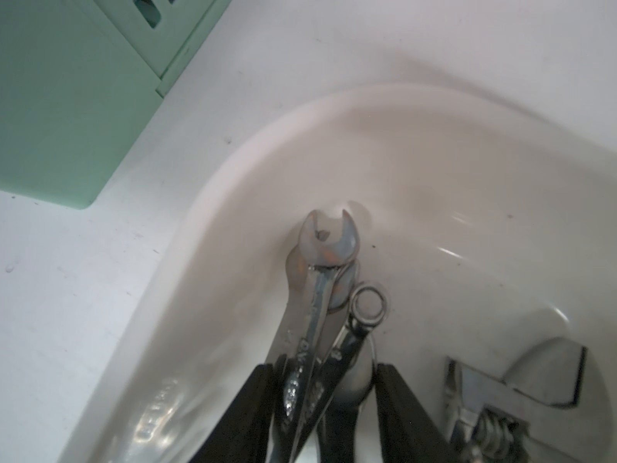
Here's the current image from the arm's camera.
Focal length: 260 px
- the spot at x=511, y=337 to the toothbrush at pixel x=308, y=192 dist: Not found.
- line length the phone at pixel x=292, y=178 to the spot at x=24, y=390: Not in this picture.
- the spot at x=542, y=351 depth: 10.0cm.
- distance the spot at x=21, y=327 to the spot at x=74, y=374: 3.0cm.
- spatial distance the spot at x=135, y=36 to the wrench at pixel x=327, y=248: 10.7cm.
